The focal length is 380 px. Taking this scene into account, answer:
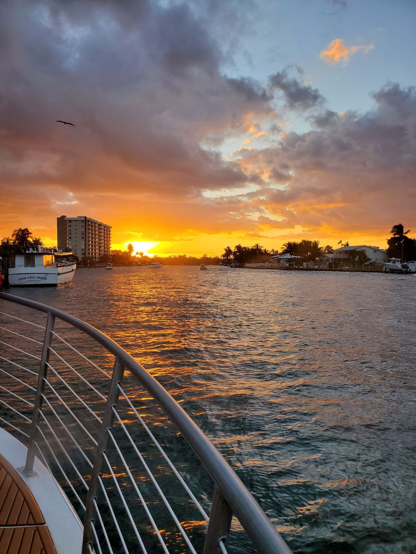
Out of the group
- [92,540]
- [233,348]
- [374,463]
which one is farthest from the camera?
[233,348]

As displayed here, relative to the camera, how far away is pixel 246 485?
16.5 ft

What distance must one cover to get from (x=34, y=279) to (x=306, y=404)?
36.6 m

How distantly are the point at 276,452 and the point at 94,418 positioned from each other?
3.28 metres

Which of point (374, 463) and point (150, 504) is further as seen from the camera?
point (374, 463)

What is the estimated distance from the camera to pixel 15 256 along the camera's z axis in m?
39.9

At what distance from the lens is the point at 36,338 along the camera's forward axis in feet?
47.9

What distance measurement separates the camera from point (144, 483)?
484 cm

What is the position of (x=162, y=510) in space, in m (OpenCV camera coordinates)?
(-0.52, 2.67, 4.38)

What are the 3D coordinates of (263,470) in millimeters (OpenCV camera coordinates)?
(731, 2578, 5102)

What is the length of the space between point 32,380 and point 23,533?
8137mm

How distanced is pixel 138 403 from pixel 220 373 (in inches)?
109

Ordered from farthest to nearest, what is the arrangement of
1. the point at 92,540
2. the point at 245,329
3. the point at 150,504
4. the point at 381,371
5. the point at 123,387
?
the point at 245,329 > the point at 381,371 > the point at 123,387 > the point at 150,504 > the point at 92,540

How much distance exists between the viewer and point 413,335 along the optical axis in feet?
49.9

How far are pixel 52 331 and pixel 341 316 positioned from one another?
1987 centimetres

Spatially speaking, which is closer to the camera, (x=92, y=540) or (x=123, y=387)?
(x=92, y=540)

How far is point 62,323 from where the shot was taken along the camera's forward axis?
1773 cm

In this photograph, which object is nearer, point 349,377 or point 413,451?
point 413,451

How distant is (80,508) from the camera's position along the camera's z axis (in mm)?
4297

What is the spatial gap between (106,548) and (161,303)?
2454 centimetres

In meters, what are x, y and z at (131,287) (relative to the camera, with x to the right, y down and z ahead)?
(-9.86, 1.33, 49.72)

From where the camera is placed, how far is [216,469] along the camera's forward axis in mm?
882

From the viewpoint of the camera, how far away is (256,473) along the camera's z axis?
16.6ft
